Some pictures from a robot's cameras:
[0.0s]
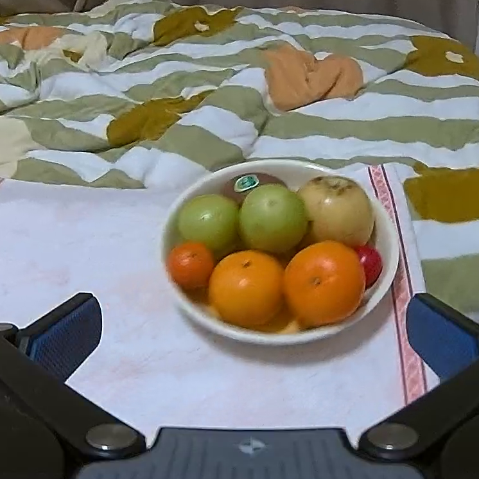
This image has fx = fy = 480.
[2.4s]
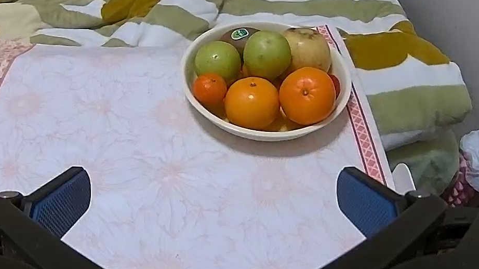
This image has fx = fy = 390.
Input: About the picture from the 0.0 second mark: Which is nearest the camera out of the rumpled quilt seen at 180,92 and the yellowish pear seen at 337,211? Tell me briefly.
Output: The nearer one is the yellowish pear.
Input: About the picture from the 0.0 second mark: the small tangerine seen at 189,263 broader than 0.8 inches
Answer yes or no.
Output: Yes.
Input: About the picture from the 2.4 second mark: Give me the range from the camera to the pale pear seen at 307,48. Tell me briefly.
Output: I'd estimate 17.2 inches.
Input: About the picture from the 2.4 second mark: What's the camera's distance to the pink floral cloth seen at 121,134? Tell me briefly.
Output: Approximately 16.7 inches.
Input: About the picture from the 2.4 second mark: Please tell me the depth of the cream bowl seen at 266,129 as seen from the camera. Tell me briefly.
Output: I'd say 16.2 inches.
